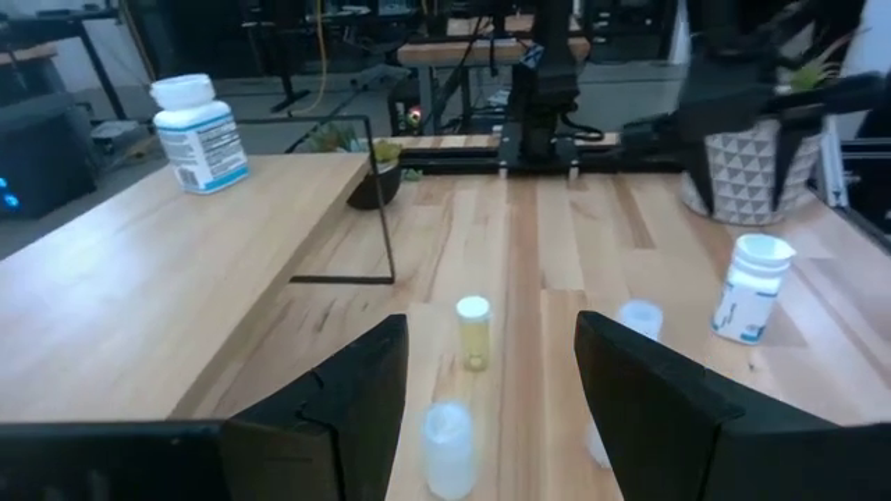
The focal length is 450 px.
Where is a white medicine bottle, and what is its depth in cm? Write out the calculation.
Pixel: (196, 127)
Opposite edges: (178, 77), (217, 190)
Size in pixels = √((217 - 178)² + (190 - 77)²) = 120 px
Physical size ≈ 8.7 cm
Depth = focal length · physical size / size in pixels = 450 · 8.7 / 120 = 32.6 cm
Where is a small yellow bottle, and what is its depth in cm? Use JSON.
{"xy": [475, 313], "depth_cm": 34.7}
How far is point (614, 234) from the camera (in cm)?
54.8
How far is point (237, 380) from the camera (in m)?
0.387
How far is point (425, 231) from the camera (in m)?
0.587
